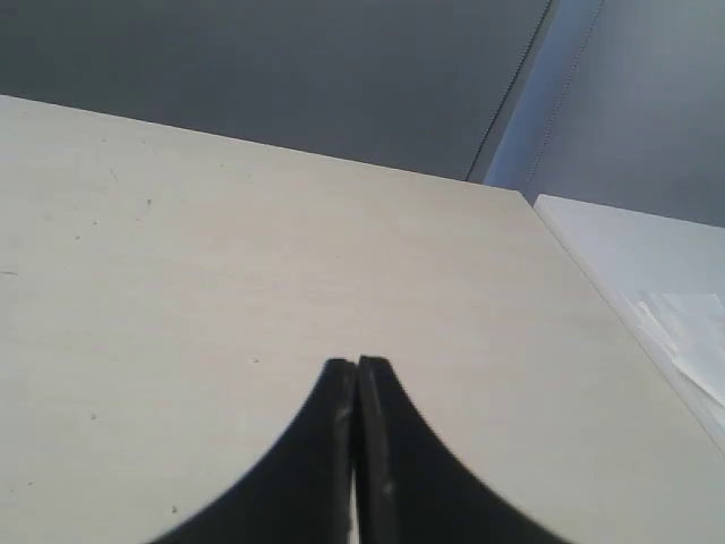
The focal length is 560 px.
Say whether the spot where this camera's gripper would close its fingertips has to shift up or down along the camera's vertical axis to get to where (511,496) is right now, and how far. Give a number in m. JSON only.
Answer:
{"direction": "down", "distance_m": 0.114}

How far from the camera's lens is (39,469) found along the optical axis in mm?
276

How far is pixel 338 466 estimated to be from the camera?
3.01 inches

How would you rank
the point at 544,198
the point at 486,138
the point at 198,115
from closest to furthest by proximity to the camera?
the point at 544,198 → the point at 198,115 → the point at 486,138

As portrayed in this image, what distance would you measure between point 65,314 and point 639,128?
90.1cm

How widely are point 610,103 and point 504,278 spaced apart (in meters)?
0.533

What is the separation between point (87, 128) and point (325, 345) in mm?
369

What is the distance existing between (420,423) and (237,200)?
0.471m

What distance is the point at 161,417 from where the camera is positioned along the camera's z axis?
1.040 ft

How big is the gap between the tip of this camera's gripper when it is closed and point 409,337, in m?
0.313

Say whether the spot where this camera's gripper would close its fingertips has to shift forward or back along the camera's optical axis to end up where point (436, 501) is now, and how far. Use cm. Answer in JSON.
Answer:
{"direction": "back", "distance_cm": 5.3}

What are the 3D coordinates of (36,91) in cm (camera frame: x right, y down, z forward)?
(-47.8, -23.3, 83.1)

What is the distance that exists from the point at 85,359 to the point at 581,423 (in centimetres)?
33.1

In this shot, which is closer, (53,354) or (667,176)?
(53,354)

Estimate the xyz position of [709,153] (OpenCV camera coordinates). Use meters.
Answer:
(0.599, -0.164, 0.968)

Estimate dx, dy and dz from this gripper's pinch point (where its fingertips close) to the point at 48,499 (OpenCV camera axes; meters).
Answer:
(-0.147, 0.086, 0.145)

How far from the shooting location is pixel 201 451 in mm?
306

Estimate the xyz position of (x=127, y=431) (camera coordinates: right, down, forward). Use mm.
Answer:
(-127, 99, 305)

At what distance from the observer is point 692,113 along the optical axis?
925 mm

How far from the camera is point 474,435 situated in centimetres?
36.3

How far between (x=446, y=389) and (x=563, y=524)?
0.350 ft

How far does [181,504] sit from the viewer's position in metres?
0.279

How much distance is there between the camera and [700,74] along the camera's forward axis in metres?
0.893

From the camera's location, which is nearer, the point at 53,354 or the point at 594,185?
the point at 53,354

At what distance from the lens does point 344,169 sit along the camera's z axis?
655mm

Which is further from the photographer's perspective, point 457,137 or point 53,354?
point 457,137

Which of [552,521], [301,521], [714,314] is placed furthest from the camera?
[714,314]
